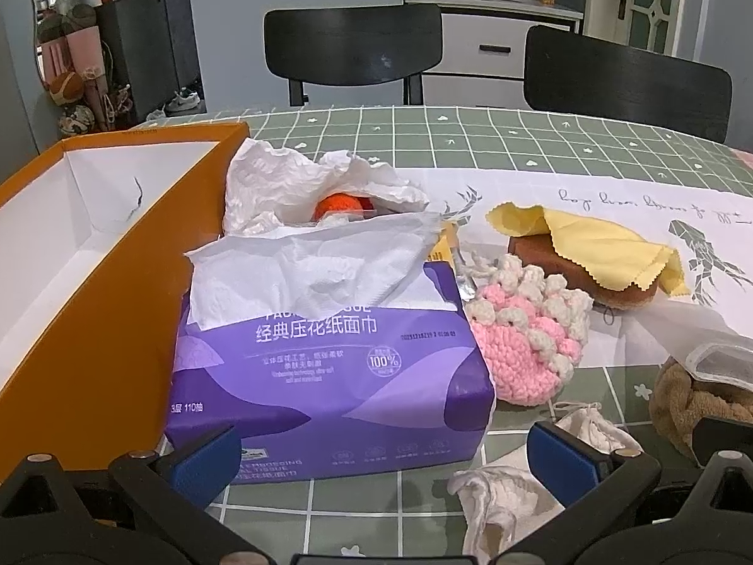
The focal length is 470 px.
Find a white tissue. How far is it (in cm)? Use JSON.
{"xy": [309, 273], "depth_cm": 20.7}
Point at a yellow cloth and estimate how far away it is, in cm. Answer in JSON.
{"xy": [610, 251], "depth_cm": 31.7}
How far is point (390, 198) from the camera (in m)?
0.38
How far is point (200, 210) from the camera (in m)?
0.28
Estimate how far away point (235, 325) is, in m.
0.21
